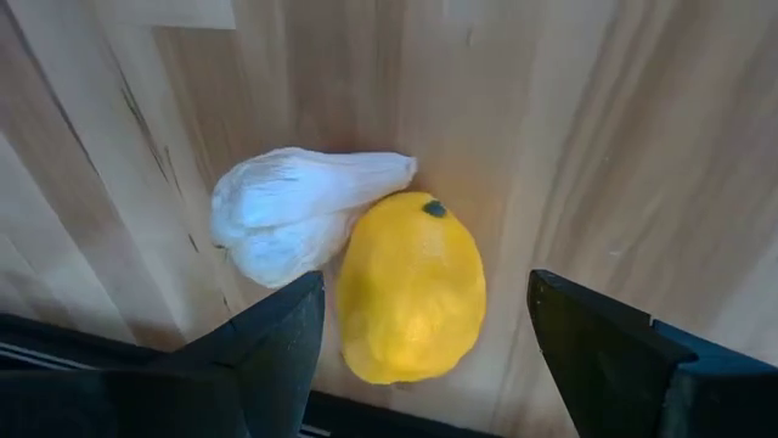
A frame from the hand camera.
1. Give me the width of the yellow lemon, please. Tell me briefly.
In reality, the yellow lemon is 45 mm wide.
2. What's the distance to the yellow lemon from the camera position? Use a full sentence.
Along the camera's viewing axis, the yellow lemon is 108 mm out.
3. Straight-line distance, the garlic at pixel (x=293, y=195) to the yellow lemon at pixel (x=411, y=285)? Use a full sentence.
The distance of the garlic at pixel (x=293, y=195) from the yellow lemon at pixel (x=411, y=285) is about 41 mm.
